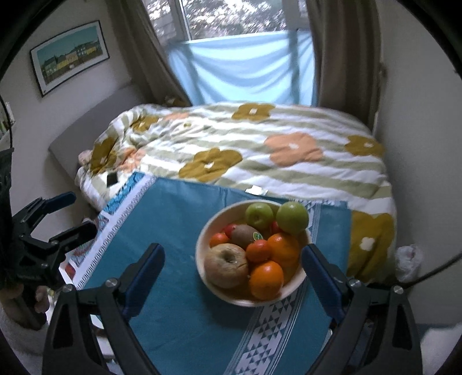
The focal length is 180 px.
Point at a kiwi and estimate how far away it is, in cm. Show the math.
Position in the image: (244, 234)
Opposite edges: (241, 247), (251, 227)
Size in the image = √((251 − 241)² + (247 − 227)²) = 22 px
Actual size ≈ 3.6 cm
Distance = focal length × actual size ÷ size in the image = 180 × 3.6 ÷ 22 = 29.5 cm
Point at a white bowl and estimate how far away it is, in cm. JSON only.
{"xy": [231, 214], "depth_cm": 34.9}
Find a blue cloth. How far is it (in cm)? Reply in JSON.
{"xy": [262, 67], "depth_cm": 114.9}
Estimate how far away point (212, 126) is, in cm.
105.2
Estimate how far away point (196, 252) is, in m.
0.29
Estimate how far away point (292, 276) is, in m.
0.26
